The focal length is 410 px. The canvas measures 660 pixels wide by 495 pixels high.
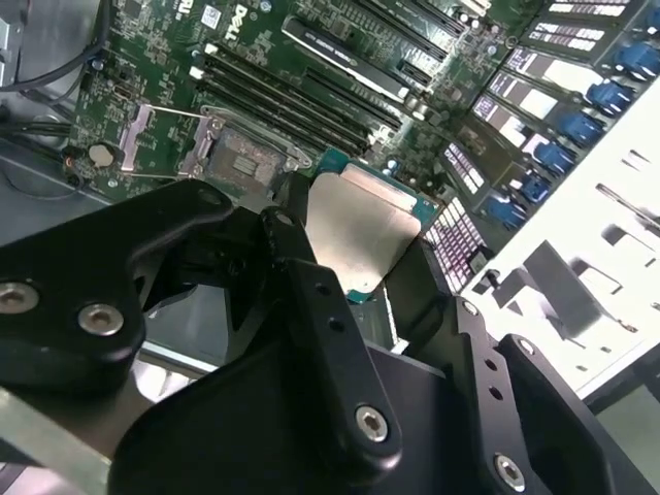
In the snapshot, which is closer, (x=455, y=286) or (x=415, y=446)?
(x=415, y=446)

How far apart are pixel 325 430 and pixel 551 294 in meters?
0.349

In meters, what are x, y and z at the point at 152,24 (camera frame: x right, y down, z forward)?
(-0.133, -0.167, 0.305)

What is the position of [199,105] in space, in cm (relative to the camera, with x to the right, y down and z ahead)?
(-10.7, -11.6, 33.7)

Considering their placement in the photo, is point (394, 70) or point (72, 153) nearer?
point (394, 70)

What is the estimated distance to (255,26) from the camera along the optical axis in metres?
0.306

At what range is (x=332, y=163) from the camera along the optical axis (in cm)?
13.5

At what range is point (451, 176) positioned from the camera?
32.1cm

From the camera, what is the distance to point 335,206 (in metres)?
0.141

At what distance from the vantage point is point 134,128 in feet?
0.969

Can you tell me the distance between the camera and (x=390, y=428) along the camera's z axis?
2.45 inches

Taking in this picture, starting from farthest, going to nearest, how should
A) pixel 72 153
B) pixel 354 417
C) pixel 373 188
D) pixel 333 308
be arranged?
pixel 72 153 → pixel 373 188 → pixel 333 308 → pixel 354 417

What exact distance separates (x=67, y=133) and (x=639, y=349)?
687mm

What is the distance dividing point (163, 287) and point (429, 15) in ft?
0.969

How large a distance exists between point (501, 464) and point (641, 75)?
0.234 m

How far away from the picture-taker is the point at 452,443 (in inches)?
2.93

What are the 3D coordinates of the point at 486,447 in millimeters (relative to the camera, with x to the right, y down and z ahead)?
(27, 34, 68)

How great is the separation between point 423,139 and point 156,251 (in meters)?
0.309

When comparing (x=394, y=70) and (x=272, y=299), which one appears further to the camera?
(x=394, y=70)

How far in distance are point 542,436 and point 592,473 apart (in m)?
0.013

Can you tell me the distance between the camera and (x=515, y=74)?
0.983ft

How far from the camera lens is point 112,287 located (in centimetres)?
6.6

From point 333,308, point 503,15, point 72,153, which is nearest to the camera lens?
point 333,308
